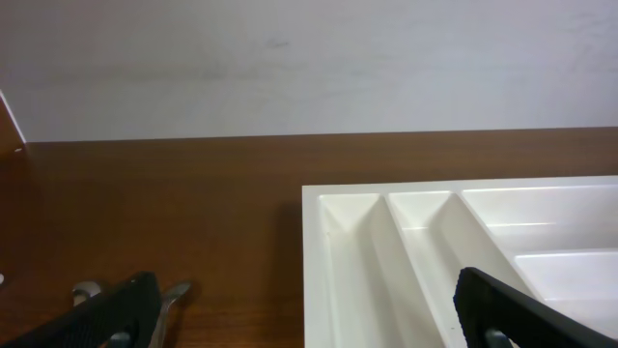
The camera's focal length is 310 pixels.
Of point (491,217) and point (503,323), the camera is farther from point (491,217).
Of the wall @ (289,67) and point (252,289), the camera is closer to point (252,289).
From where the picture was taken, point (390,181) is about 46.3 centimetres away.
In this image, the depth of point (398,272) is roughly 28.5 centimetres.
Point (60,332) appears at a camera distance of 6.0 centimetres.
